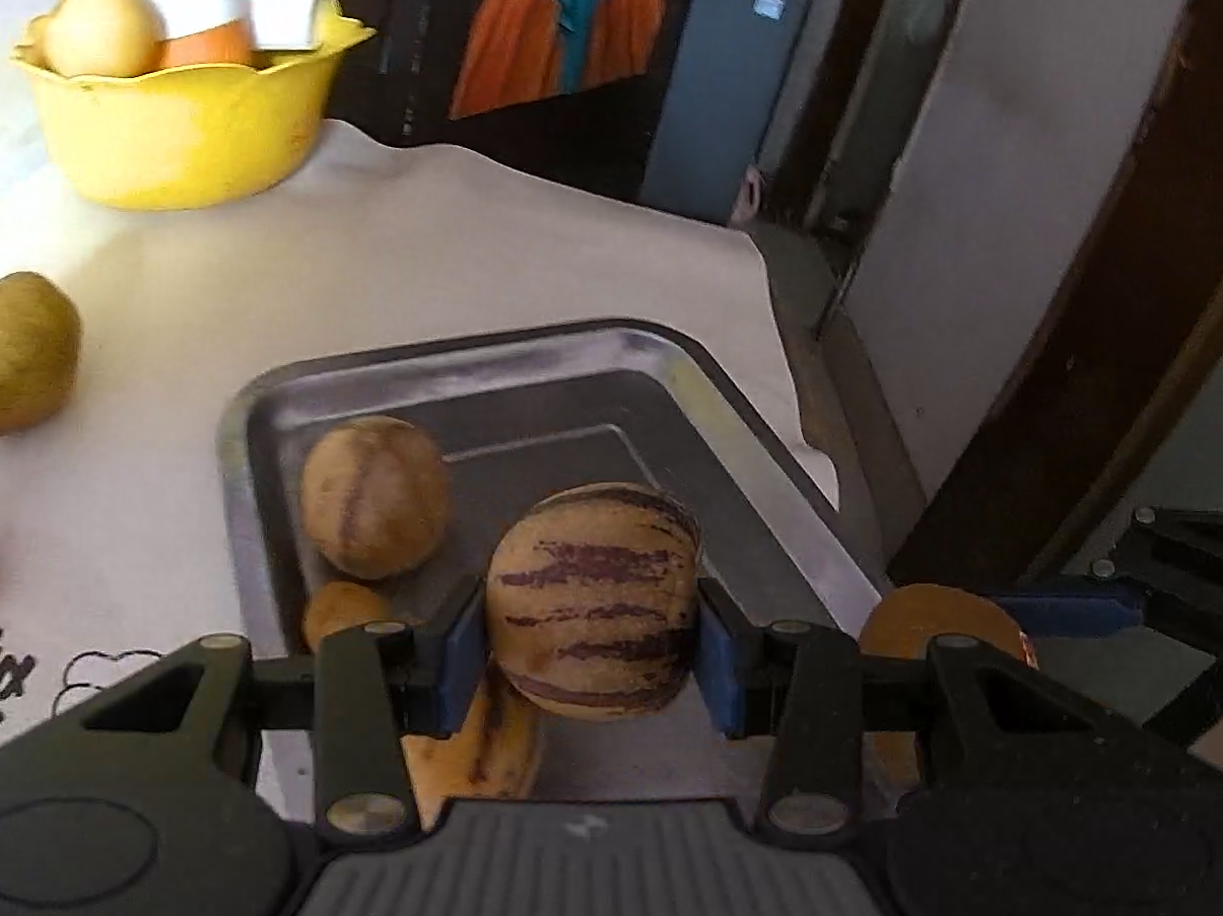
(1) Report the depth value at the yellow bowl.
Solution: About 30.6 centimetres.
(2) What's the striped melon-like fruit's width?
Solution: About 3.9 centimetres.
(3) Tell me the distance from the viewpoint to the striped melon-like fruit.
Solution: About 12.9 centimetres.
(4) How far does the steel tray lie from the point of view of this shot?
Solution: About 32.3 centimetres.
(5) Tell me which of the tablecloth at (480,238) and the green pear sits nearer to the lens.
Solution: The green pear.
